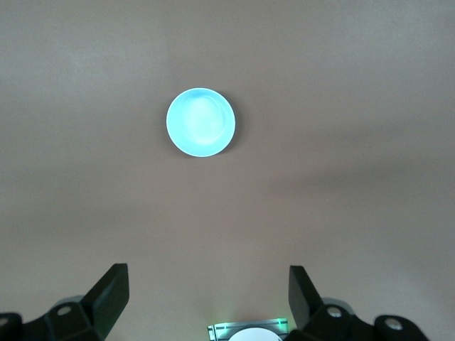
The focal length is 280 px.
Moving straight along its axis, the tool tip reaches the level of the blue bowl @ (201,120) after 370 mm.
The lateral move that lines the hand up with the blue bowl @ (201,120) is 38 mm left.
